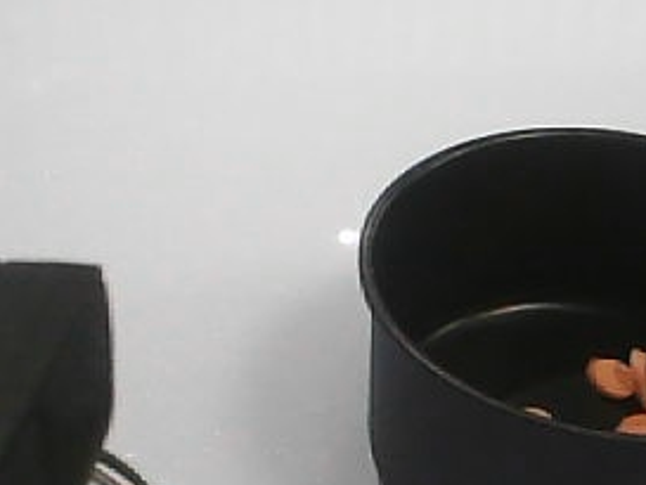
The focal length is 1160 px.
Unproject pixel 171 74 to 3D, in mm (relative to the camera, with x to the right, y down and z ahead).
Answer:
(-87, -97, 674)

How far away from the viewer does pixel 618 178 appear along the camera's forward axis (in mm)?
449

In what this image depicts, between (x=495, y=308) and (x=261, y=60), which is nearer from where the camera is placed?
(x=495, y=308)

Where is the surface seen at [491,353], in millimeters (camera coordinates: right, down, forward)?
(67, 44, 470)

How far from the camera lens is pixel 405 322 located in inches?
17.86

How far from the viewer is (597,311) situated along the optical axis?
0.481m

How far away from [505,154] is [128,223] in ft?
0.634

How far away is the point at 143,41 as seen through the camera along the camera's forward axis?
70.7cm

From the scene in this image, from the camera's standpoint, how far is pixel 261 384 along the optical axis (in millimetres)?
467

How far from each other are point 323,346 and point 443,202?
83 mm

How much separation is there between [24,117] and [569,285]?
312 millimetres

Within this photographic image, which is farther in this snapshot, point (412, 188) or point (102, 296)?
point (412, 188)

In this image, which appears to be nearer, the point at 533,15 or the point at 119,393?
the point at 119,393

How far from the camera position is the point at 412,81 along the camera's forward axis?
2.190ft

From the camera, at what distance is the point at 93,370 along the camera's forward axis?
0.341 ft

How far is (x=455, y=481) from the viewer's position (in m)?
0.367

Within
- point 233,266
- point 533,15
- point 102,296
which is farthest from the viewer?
point 533,15

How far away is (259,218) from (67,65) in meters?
0.193

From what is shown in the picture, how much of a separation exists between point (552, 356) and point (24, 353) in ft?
1.289

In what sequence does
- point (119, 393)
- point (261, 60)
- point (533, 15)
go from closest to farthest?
point (119, 393) → point (261, 60) → point (533, 15)

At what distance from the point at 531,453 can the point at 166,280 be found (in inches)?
8.91

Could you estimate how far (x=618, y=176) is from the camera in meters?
0.448

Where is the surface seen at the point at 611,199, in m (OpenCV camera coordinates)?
(0.114, -0.016, 0.454)
